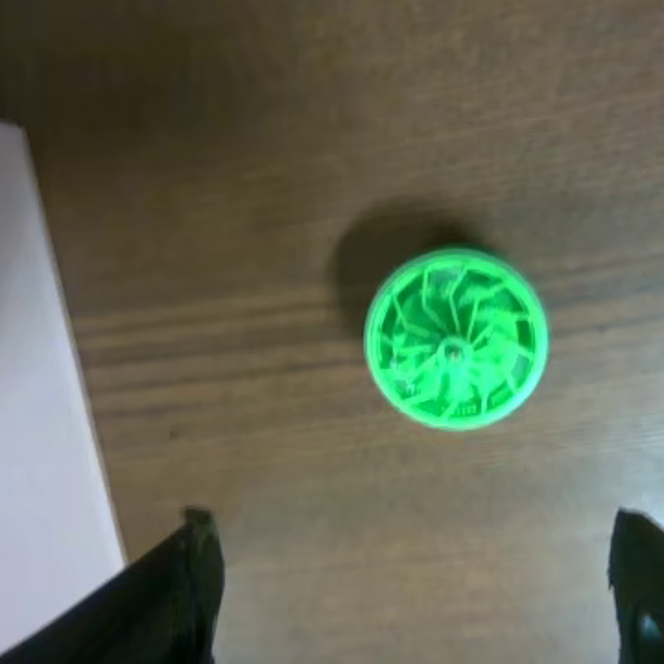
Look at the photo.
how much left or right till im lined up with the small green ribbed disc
Right by 15 mm.

